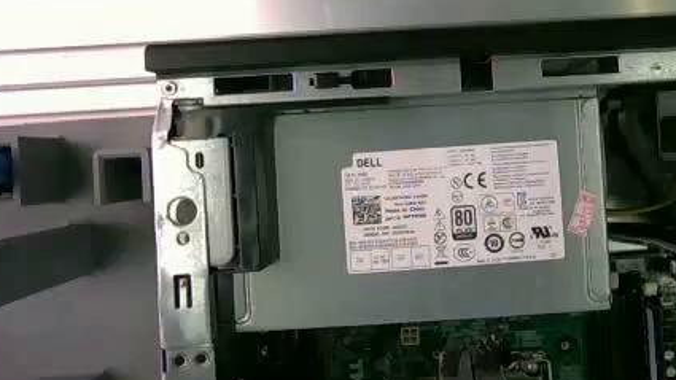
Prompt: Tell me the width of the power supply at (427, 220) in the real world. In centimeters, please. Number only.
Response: 7.8

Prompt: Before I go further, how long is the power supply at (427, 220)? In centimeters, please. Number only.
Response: 11.3

